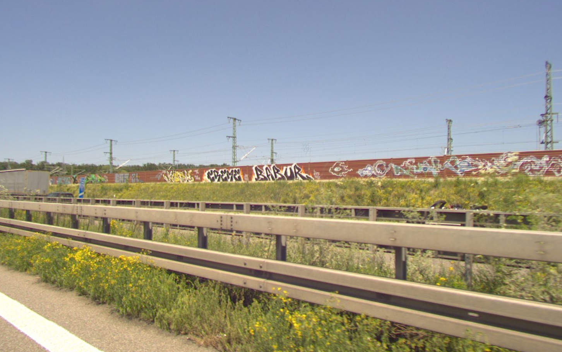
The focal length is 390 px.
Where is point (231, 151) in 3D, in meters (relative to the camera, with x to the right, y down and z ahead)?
(-8.55, -4.02, 66.24)

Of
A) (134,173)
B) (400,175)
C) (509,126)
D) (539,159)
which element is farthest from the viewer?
(134,173)

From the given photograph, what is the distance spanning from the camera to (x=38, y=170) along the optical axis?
4150 centimetres

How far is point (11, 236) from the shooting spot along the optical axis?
32.3 feet

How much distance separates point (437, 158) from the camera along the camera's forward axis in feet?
119

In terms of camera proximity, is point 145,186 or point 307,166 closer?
point 307,166

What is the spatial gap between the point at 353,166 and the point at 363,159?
138cm

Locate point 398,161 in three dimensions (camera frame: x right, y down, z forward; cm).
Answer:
(1148, -133, 3848)

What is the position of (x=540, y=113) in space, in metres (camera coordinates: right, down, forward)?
(25.64, -5.98, 39.56)

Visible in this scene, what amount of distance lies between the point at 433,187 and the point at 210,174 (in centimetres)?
3230

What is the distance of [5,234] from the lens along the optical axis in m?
9.18

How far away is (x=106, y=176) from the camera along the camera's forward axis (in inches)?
2998

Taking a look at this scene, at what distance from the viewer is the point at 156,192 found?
192ft

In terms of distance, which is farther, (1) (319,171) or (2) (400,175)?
(1) (319,171)

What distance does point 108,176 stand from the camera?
7554 centimetres

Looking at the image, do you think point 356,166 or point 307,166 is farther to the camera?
point 307,166

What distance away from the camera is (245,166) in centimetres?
5161

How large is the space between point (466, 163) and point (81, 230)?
32.9 m

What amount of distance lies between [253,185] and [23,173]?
26467 mm

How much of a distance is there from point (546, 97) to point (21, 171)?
56.0m

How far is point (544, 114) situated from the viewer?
39.1 m

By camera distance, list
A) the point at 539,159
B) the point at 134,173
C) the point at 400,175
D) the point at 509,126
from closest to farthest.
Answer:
the point at 539,159 → the point at 400,175 → the point at 509,126 → the point at 134,173

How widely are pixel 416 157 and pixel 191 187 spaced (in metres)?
31.1
